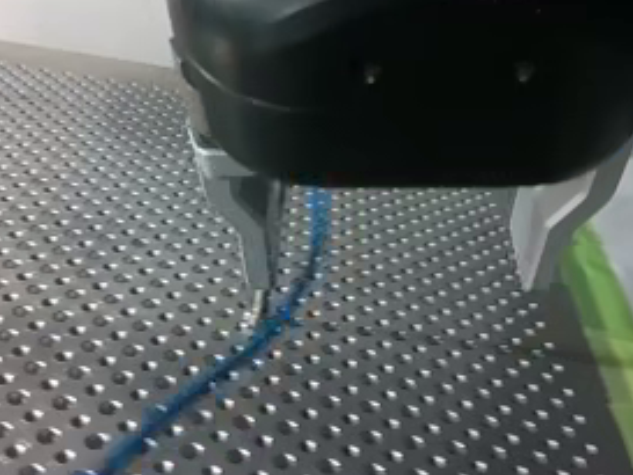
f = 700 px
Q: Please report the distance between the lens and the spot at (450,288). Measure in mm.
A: Close to 455mm.
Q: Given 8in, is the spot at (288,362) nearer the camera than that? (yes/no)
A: no
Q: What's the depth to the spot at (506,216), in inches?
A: Around 21.8in.
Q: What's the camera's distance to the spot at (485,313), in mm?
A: Somewhere near 430mm.
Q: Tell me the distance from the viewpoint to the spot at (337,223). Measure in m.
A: Somewhere near 0.501m.
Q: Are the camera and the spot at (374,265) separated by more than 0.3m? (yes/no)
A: yes
